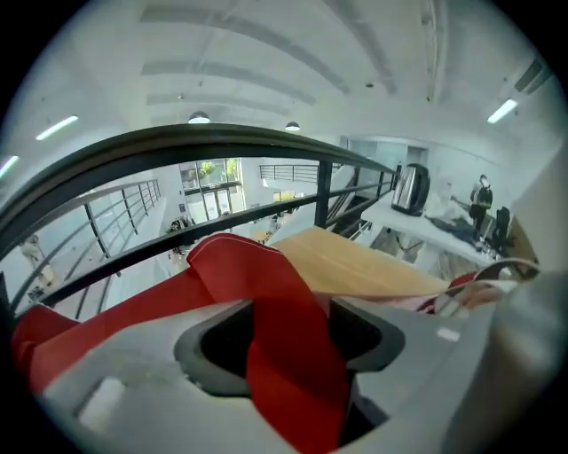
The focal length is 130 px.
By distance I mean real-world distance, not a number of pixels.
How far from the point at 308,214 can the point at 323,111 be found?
439.6 cm

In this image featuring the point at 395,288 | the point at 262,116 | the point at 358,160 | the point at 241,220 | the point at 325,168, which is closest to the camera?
the point at 395,288

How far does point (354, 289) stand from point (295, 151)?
414 mm

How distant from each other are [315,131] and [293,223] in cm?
444.8

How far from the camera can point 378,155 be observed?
15.654 feet

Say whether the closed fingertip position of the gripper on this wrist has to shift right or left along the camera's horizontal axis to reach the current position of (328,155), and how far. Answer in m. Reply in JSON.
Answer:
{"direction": "right", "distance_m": 0.162}

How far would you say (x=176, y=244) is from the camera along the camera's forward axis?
0.863ft

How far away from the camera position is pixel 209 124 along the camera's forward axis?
0.21 meters

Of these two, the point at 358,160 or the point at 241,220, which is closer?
the point at 241,220

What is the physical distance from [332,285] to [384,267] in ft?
0.39

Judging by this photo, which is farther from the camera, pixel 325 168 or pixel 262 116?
pixel 262 116

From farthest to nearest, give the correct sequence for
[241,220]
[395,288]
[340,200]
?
[340,200], [241,220], [395,288]

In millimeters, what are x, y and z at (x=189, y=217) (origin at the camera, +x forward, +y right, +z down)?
(6344, -5455, -737)

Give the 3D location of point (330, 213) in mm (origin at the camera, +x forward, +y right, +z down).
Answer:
(3783, 1197, -519)

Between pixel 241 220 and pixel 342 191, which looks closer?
pixel 241 220

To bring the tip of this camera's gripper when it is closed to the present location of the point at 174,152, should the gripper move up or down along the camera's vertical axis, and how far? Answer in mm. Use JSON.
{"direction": "up", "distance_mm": 204}

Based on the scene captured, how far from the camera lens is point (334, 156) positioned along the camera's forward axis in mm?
549

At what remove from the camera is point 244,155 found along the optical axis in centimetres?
29.8

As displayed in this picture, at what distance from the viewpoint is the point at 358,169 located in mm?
4211

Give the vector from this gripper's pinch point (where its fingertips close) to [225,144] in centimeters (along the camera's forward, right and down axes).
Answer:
(14.0, -14.8, -24.6)

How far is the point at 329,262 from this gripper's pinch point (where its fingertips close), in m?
0.14

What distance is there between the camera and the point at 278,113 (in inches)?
188.35

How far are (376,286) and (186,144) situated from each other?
1.380 feet

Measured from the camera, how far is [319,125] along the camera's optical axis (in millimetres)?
4490

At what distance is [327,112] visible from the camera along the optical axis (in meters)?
3.98

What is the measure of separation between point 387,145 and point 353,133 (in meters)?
1.93

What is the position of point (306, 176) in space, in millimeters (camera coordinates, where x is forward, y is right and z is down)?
(6056, 819, -2614)
